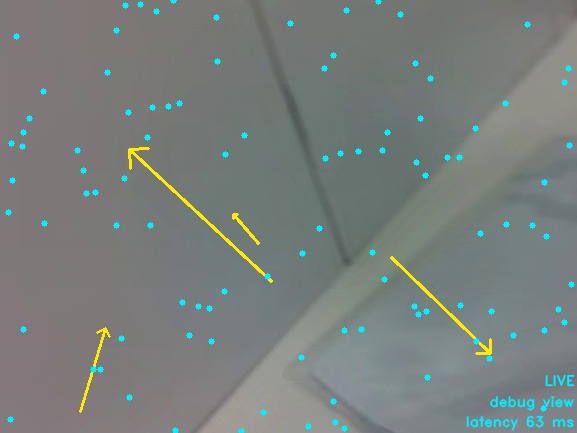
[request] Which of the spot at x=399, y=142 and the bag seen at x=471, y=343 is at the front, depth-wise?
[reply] The closer one is the bag seen at x=471, y=343.
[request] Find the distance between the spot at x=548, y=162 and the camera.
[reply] 45.2 cm, roughly.
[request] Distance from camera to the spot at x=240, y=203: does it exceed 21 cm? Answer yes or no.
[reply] yes
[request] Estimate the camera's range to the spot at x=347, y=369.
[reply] Around 36.2 cm.
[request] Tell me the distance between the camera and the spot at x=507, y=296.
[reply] About 36.1 cm.
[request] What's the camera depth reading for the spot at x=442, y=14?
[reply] 46.5 cm.
